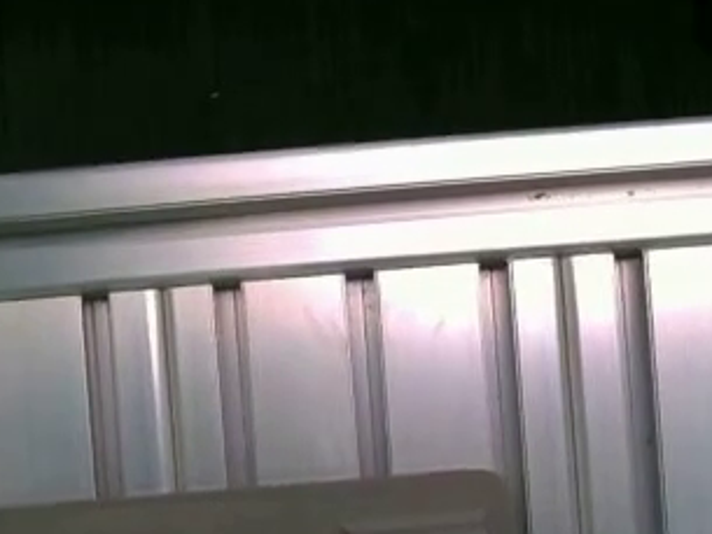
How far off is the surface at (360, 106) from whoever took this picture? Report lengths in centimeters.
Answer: 104.7 centimeters.
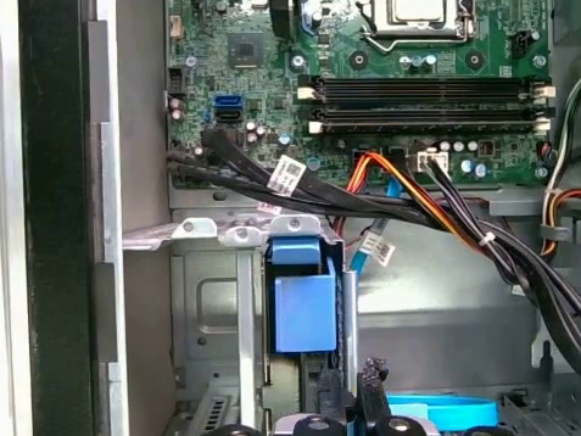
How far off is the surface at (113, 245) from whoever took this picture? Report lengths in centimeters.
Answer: 15.6 centimeters.
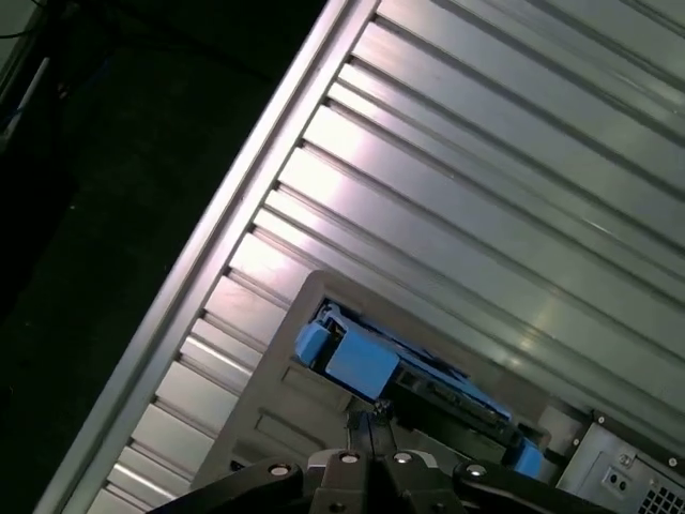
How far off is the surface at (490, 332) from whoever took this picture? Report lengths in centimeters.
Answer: 34.3 centimeters.
